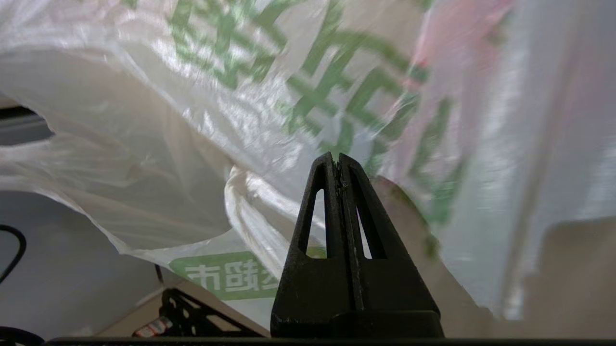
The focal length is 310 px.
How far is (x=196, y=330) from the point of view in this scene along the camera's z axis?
58.0 centimetres

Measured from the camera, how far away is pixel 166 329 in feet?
1.915

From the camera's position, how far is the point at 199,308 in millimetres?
595

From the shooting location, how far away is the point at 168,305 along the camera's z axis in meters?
0.630

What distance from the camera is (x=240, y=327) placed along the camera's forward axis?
55.7 centimetres
